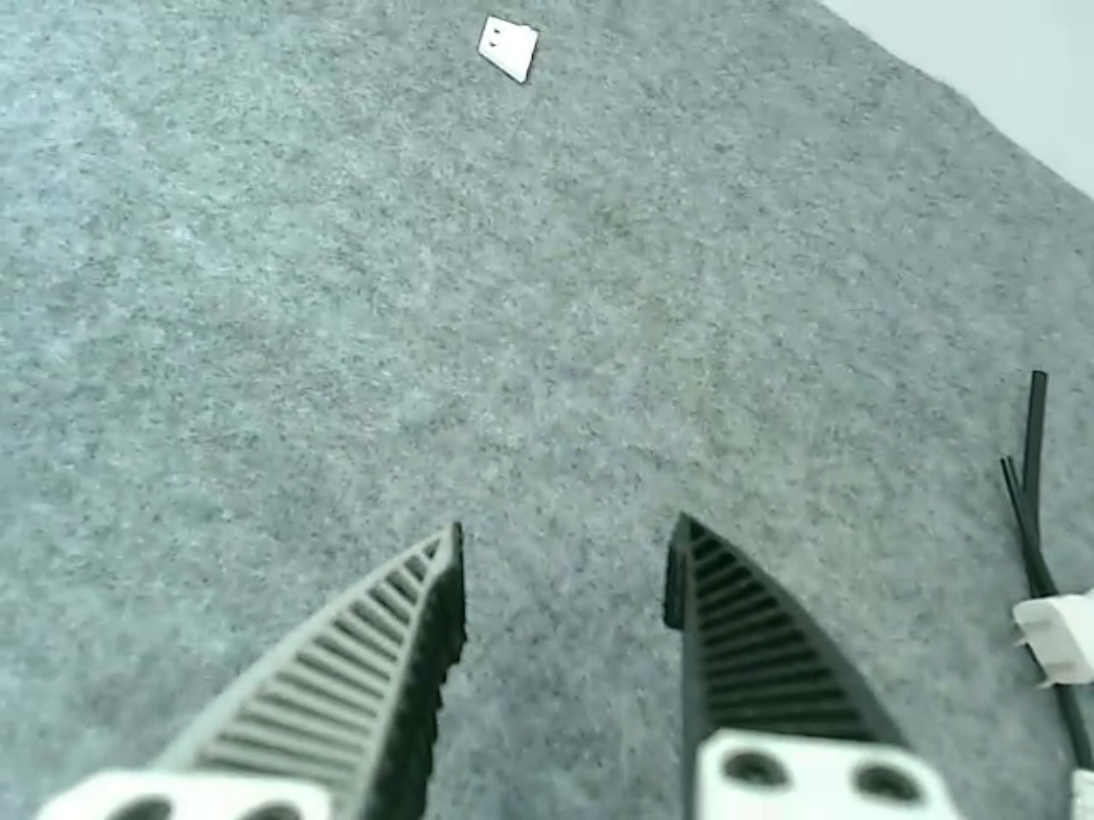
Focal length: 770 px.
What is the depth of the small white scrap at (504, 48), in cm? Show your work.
True span ≈ 2.1 cm
Opposite edges: (478, 41), (533, 56)
Span in pixels = √((533 − 478)² + (56 − 41)²) = 57 px
Distance from the camera = focal length × true span / span in pixels = 770 × 2.1 / 57 = 28.4 cm
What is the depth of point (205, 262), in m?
0.219
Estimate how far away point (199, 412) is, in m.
0.199
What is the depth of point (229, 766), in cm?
7.9
